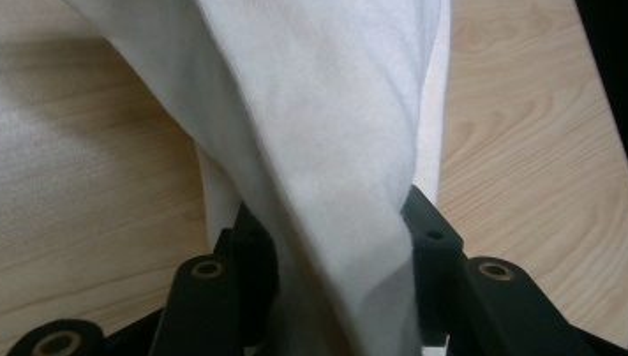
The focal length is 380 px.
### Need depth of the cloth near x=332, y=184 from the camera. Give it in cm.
about 6.7 centimetres

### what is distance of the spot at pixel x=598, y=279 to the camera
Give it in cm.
about 30.7 centimetres

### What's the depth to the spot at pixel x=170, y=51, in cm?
about 8.3 centimetres

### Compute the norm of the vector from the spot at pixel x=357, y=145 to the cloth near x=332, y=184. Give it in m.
about 0.009 metres

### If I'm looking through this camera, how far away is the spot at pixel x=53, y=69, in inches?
about 4.8 inches

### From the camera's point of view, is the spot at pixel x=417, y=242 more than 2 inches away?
yes

